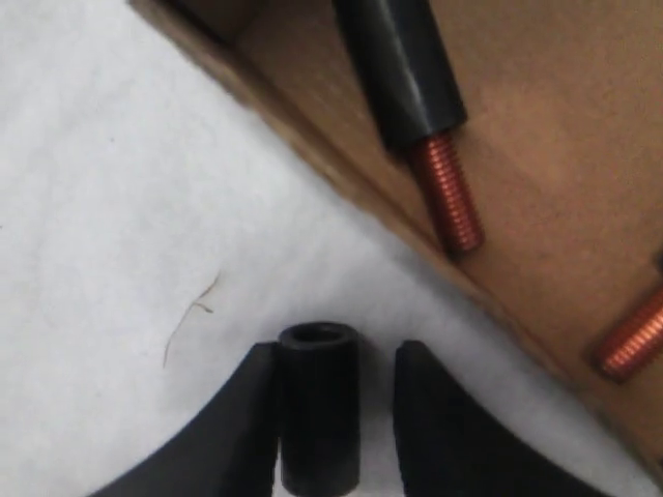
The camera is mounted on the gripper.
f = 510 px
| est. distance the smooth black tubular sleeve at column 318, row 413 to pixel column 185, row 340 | 4.4 cm |
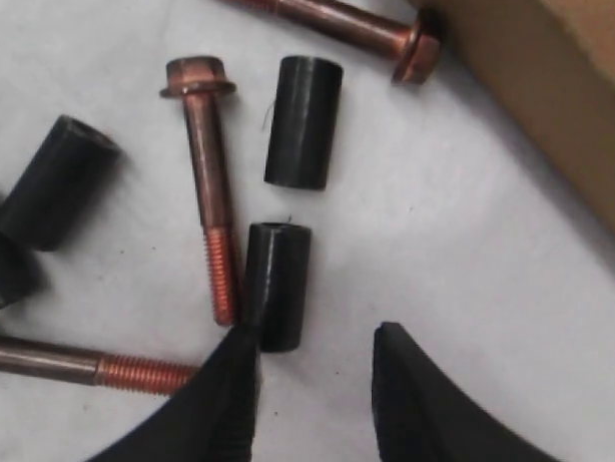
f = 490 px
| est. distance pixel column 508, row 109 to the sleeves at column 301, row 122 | 6.1 cm |
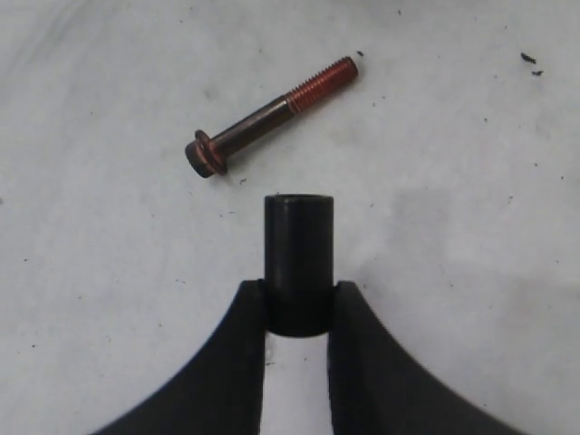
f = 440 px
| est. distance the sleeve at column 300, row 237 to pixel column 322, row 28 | 10.8 cm |
